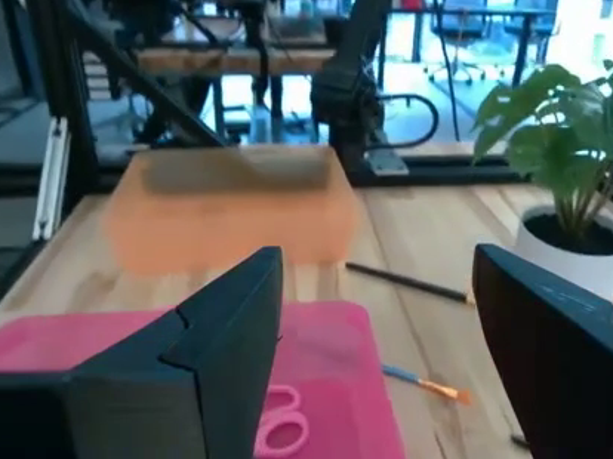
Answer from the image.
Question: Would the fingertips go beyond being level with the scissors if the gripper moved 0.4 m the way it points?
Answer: Yes.

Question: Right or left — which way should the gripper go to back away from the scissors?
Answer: Right.

